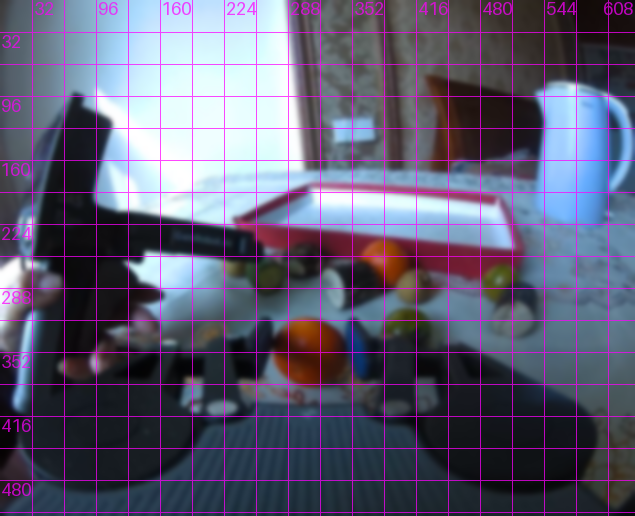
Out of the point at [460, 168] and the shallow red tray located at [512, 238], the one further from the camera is the point at [460, 168].
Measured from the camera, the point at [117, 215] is 0.14 m away.
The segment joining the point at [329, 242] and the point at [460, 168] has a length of 1.08 m.
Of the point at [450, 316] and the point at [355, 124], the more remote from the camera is the point at [355, 124].
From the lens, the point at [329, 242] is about 0.30 m away.
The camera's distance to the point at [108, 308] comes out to 0.17 m.
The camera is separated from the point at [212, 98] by 0.91 m.
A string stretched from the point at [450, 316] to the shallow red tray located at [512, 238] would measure 0.14 m.
